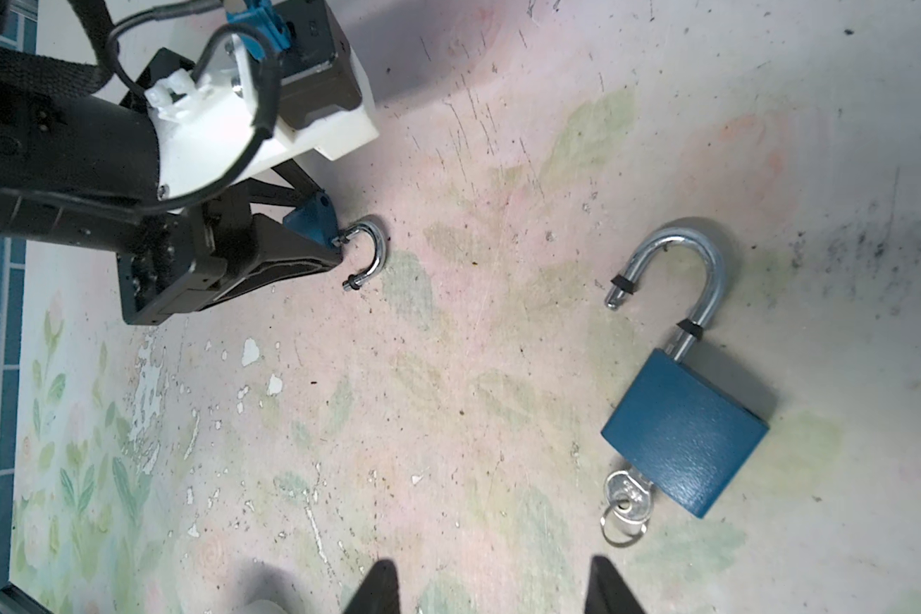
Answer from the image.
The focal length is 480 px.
Is the gripper's aim off the open-shackled padlock located at [685, 436] by no more than 4cm?
Answer:
no
In the approach direction, what's the distance between the fingertips and the open-shackled padlock located at [685, 436]? Answer in centimetres.
Answer:
7.1cm
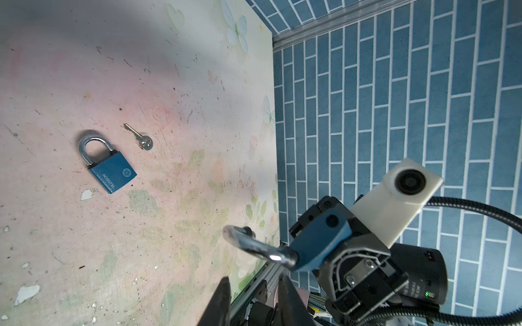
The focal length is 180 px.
In the approach direction, what's the distance between the fingertips and the padlock? Answer in centimetres.
Answer:
14.0cm
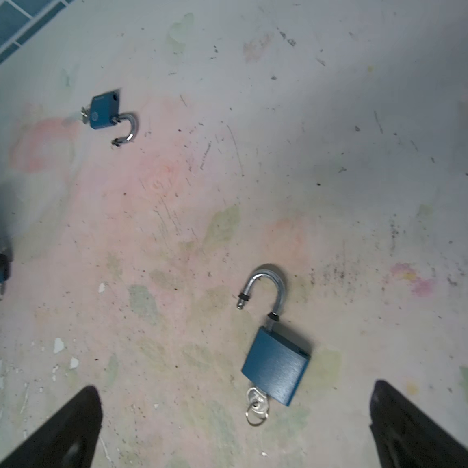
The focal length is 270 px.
In the approach direction, what's the distance between the fingertips and the small blue padlock located at [277, 360]? Answer in centimetres.
Answer:
8.9cm
